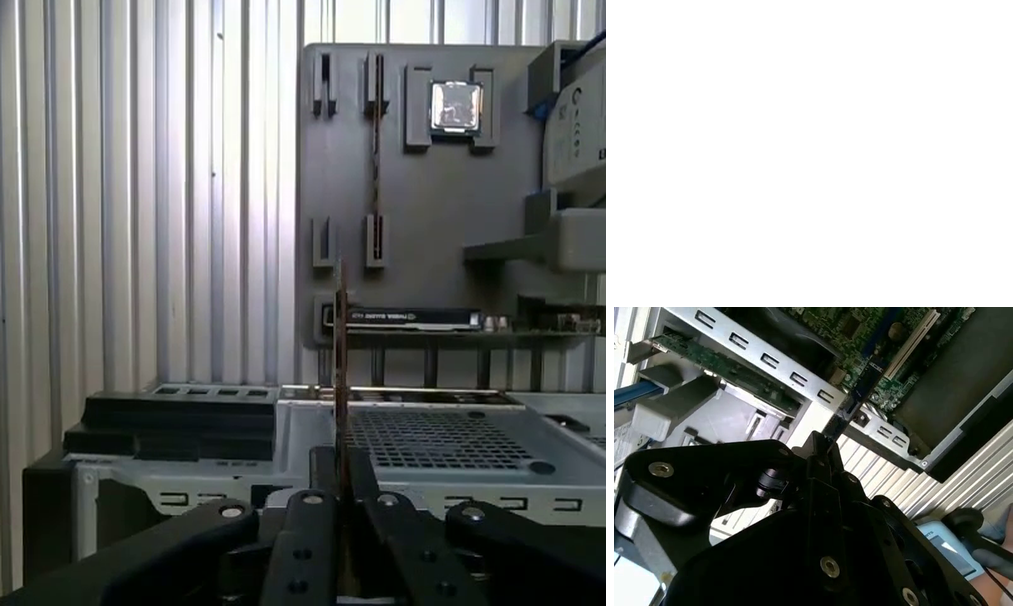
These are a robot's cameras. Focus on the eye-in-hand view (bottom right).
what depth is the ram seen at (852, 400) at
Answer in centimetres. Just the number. 13.8
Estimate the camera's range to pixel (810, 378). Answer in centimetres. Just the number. 16.6
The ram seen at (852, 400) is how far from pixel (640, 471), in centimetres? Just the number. 10.6
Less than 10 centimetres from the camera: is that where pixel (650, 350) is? No
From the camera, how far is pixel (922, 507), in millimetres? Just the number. 448
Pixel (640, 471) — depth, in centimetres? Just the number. 6.8
